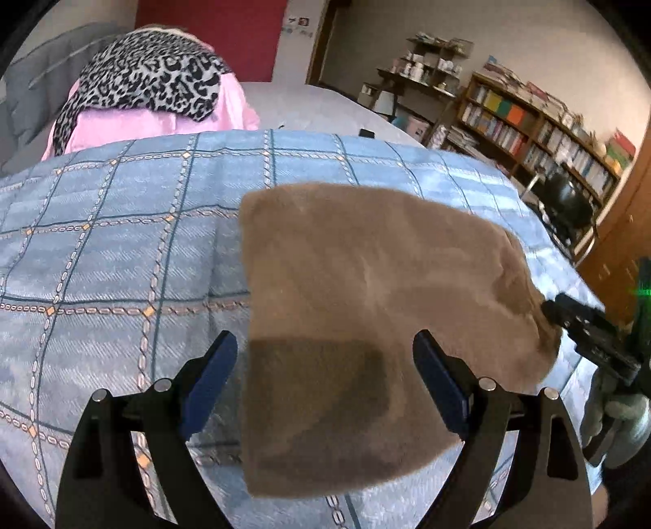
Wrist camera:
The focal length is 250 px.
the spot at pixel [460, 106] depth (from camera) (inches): 74.0
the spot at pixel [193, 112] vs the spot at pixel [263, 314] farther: spot at pixel [193, 112]
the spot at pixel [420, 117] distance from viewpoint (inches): 101.4
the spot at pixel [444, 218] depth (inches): 8.2
